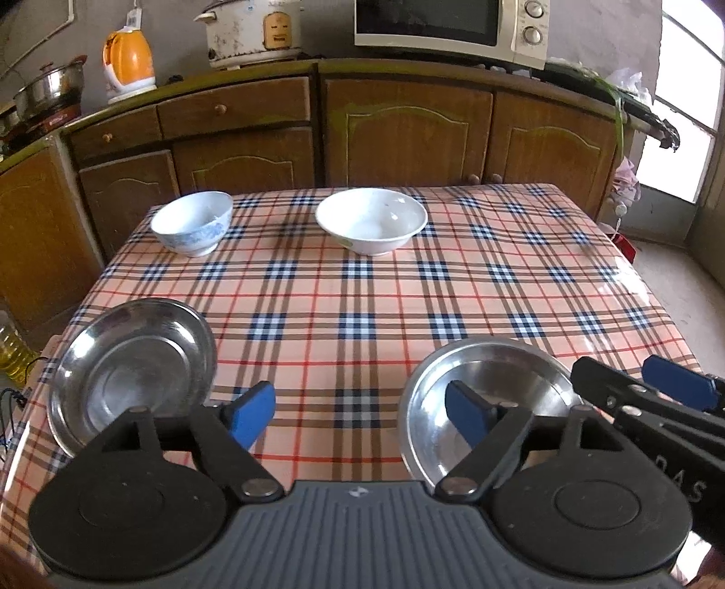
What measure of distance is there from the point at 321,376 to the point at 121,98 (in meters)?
0.980

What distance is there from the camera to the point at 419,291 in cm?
41.0

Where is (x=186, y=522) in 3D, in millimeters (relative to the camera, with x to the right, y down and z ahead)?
(-31, 38, 45)

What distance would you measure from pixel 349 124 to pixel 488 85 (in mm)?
322

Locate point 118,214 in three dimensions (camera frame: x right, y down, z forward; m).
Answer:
(-0.722, -0.283, 0.791)

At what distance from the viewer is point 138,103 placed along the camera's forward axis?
0.580 m

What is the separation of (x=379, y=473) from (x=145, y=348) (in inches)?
11.31

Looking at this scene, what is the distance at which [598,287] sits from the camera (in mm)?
416

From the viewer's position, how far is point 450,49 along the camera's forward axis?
22.89 inches

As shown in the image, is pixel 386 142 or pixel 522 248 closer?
pixel 522 248

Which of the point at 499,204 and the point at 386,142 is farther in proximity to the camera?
the point at 386,142

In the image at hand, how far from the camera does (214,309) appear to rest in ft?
1.264

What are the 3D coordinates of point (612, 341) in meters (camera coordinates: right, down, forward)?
(0.320, 0.041, 0.342)

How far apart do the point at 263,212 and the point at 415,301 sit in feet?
1.061

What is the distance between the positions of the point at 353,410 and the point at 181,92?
77.2 cm

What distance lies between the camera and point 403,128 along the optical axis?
2.170 ft

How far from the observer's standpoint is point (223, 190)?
30.52 inches

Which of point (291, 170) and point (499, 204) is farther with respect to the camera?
point (291, 170)

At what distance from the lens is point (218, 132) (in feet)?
2.171

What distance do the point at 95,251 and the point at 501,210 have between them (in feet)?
3.914

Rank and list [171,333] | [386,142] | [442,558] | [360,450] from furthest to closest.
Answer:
[386,142]
[171,333]
[360,450]
[442,558]

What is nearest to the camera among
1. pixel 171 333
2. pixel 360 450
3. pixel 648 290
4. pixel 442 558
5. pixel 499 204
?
pixel 442 558

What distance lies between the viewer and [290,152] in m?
0.708
